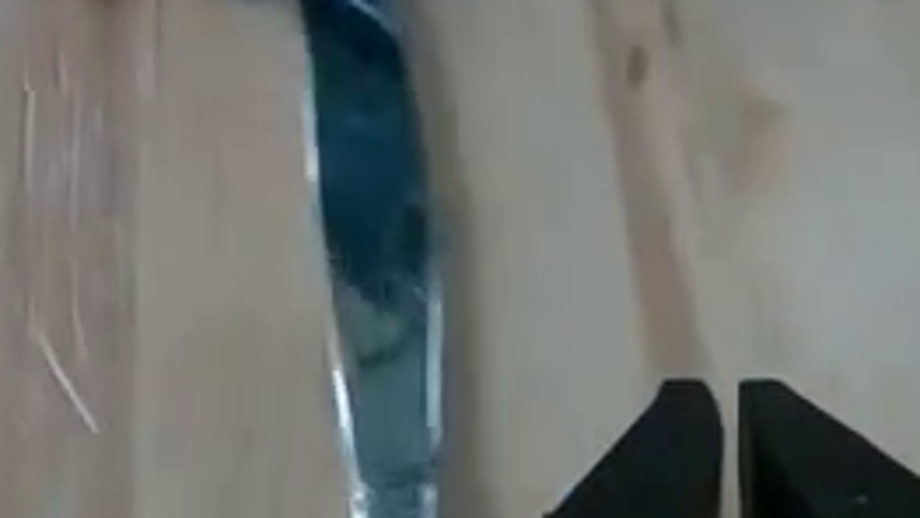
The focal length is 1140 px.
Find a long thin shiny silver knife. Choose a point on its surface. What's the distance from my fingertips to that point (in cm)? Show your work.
Where the fingertips would meet: pixel (739, 425), depth ≈ 11.0 cm
Long thin shiny silver knife: pixel (365, 148), depth ≈ 18.5 cm
Forward = object depth - fingertip depth = 18.5 - 11.0 = 7.5 cm
Right of the fingertips ≈ -5.4 cm
Down from the fingertips ≈ -3.2 cm
Distance = sqrt(forward^2 + right^2 + down^2) = sqrt(7.5^2 + (-5.4)^2 + (-3.2)^2) = 9.8 cm
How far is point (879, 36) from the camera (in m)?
0.185
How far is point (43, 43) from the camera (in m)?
0.207
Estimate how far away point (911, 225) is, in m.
0.168
